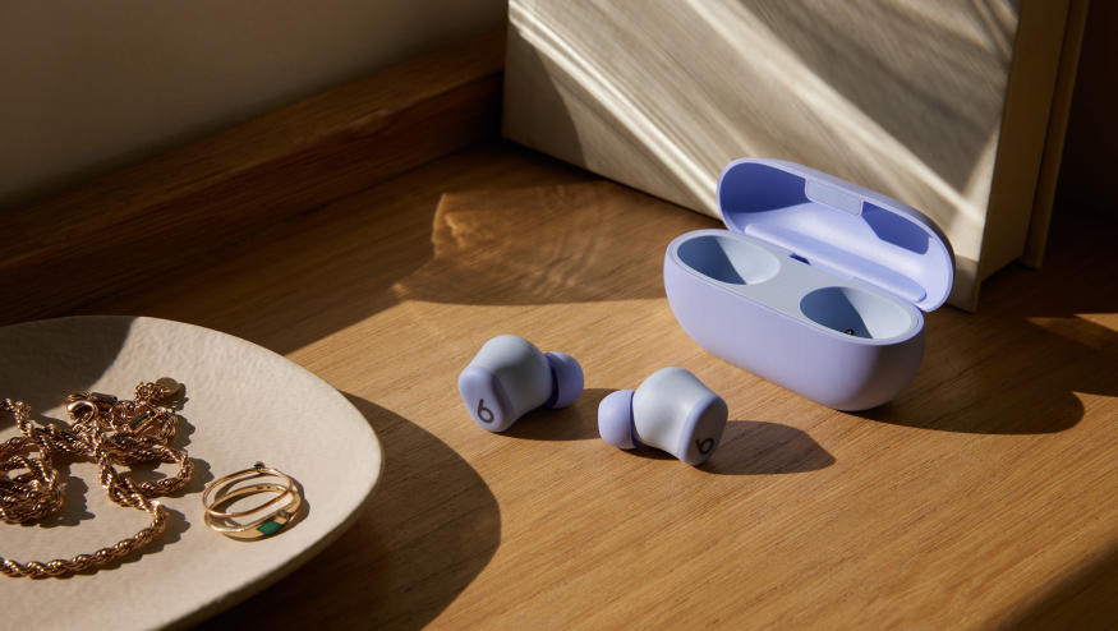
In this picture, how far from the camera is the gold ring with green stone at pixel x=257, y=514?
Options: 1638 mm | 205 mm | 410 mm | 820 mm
410 mm
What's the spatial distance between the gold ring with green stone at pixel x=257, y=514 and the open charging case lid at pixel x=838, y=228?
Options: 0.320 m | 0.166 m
0.166 m
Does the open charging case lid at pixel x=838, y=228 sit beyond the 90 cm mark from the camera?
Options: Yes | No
No
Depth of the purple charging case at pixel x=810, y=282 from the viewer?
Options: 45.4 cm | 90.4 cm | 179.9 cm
45.4 cm
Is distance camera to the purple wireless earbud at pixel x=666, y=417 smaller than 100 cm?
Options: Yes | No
Yes
